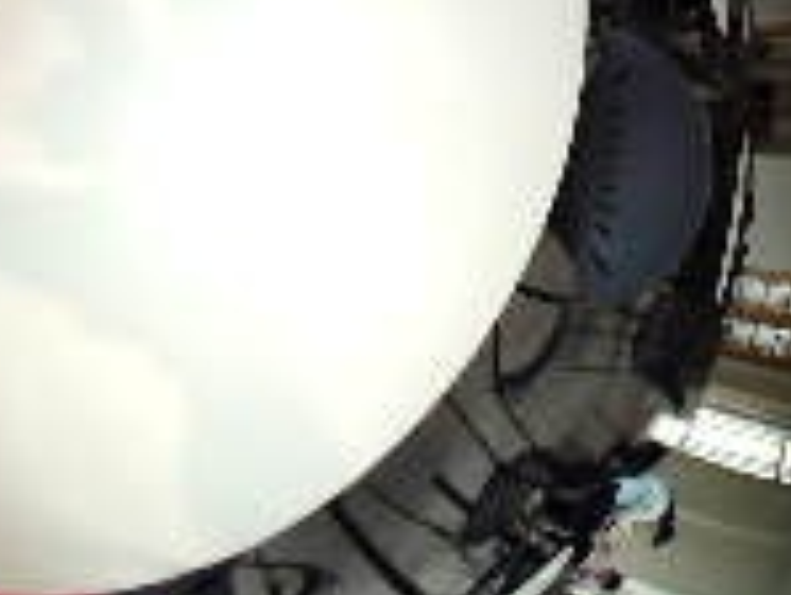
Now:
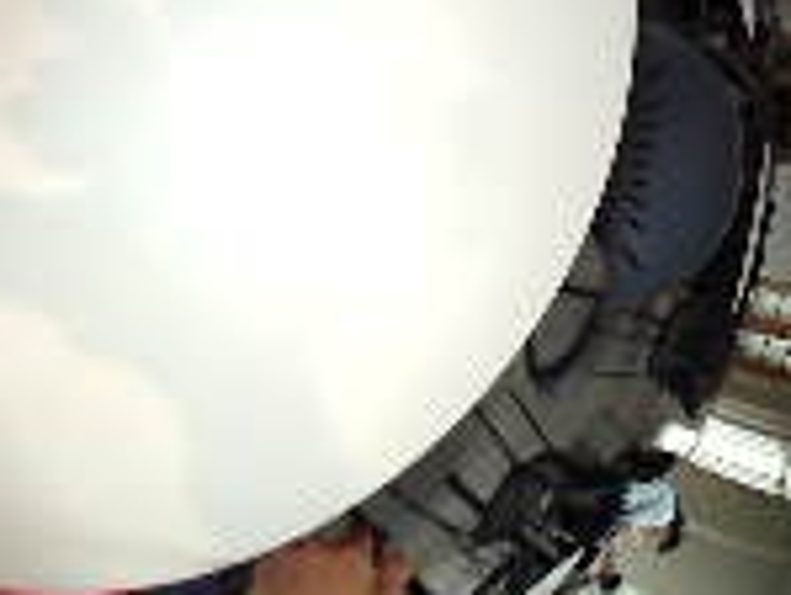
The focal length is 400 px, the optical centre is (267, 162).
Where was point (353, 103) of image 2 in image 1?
[276, 121]
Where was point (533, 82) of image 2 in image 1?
[479, 92]
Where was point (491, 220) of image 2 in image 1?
[432, 233]
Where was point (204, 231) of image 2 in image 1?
[126, 249]
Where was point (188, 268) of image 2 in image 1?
[113, 284]
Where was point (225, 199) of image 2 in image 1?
[146, 218]
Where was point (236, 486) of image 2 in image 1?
[177, 492]
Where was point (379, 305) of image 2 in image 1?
[312, 319]
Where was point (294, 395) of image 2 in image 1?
[228, 406]
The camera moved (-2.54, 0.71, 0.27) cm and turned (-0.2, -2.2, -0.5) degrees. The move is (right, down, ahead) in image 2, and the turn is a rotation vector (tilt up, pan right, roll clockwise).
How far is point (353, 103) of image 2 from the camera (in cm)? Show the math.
Same point in image 1: (276, 121)
Lens distortion: small
Without the rotation = (276, 121) rotated by (0.2, 2.2, 0.5) degrees = (292, 120)
Disparity in x = 292 − 353 = -61 px
Pixels from centre = 292 − 267 = 25 px
Depth = (focal length × move right − pixels from centre × move ahead) ÷ disparity = (400 × (-2.54) − 25 × 0.27) ÷ (-61) = (-1016 − 6.75) ÷ (-61) = -1022.75 ÷ (-61) = 16.8 cm
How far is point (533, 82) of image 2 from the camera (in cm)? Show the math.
Same point in image 1: (479, 92)
Lens distortion: too large to triangulate
Estimated depth ≈ 20.6 cm
